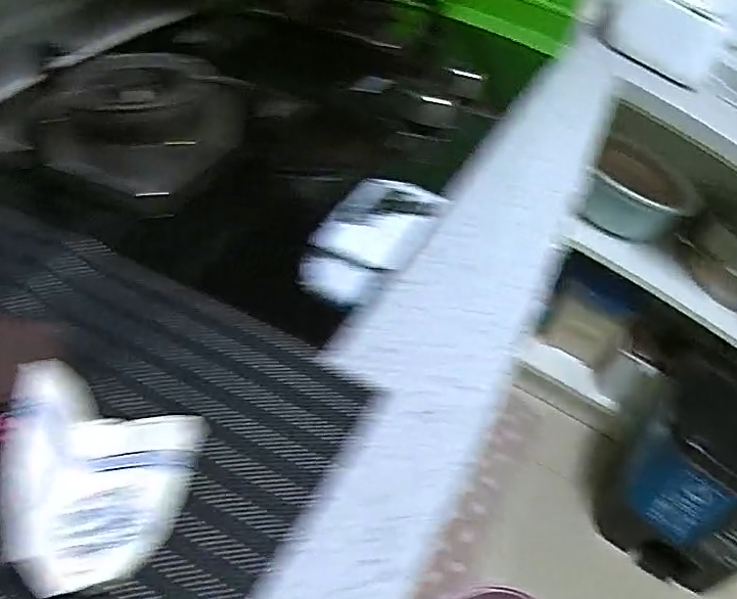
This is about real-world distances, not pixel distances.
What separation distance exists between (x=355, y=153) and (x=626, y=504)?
0.96 meters

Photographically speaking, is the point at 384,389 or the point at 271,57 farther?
the point at 271,57

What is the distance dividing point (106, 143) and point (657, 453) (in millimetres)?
1006

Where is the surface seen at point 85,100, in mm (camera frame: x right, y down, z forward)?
(-207, -164, 433)

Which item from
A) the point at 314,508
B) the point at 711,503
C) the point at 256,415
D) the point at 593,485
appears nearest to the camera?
the point at 314,508

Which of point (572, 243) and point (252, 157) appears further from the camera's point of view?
point (572, 243)

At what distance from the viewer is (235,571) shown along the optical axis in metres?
0.24

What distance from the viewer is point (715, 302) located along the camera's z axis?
1.18 metres

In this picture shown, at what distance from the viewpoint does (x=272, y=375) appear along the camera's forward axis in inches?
12.85

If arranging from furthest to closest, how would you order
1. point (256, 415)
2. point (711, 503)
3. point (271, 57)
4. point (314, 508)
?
point (711, 503) > point (271, 57) > point (256, 415) > point (314, 508)

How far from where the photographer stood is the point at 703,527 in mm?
1037

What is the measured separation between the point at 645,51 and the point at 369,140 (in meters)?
0.76

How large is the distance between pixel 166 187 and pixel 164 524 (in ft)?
0.81

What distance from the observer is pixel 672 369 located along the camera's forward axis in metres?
1.21

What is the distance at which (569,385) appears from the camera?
1381 millimetres

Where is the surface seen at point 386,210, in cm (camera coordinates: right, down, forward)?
(1.4, -6.4, 44.8)

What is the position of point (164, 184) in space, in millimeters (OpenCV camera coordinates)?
(-138, -85, 420)

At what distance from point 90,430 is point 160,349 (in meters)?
0.07

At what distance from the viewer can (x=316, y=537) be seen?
26.5 centimetres

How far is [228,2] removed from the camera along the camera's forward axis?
2.557 feet

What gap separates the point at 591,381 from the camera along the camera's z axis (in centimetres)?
139.4

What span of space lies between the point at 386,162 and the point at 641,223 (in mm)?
844
